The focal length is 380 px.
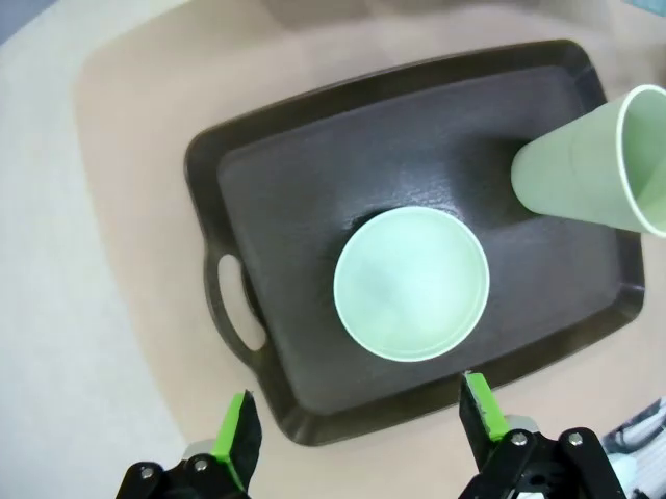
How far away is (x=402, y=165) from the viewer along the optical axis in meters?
0.308

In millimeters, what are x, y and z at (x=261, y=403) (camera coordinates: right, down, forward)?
(-60, 136, 329)

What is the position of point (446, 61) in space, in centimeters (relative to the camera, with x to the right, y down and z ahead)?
(10.6, -17.2, 28.9)

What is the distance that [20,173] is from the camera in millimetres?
284

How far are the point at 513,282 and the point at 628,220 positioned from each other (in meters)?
0.160

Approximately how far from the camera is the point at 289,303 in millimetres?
317

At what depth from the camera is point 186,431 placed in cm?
32.7

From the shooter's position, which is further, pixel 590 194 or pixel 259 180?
pixel 259 180

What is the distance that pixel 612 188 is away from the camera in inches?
6.71

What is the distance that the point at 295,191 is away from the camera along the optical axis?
306 mm

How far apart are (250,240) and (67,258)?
183 mm

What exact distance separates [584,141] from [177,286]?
33.1 cm

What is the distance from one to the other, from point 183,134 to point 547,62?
0.357 meters

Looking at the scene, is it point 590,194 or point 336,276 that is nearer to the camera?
point 590,194

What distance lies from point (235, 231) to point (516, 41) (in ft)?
1.125

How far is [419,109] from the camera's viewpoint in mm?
305

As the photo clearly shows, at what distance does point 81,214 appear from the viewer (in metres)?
0.297

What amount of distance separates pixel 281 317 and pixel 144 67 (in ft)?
0.856

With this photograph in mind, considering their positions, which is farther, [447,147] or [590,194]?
[447,147]

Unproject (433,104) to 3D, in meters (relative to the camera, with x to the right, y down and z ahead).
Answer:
(0.095, -0.135, 0.306)

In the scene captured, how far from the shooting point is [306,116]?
0.295 metres
